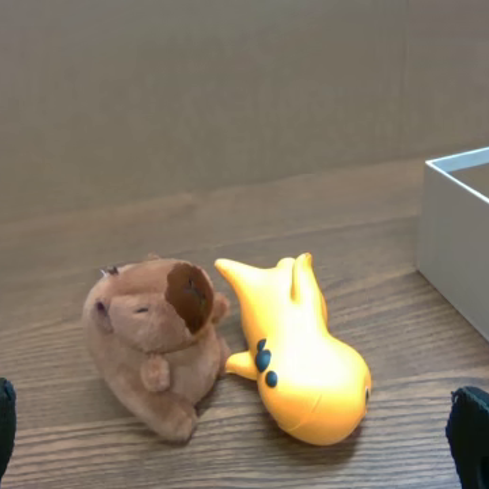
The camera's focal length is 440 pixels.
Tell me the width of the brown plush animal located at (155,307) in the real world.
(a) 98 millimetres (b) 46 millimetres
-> (a)
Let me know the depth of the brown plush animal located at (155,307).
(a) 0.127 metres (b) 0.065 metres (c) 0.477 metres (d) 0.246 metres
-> (d)
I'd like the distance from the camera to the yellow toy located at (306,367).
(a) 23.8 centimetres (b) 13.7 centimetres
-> (a)
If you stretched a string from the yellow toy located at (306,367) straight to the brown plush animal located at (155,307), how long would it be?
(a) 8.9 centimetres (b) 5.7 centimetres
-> (a)
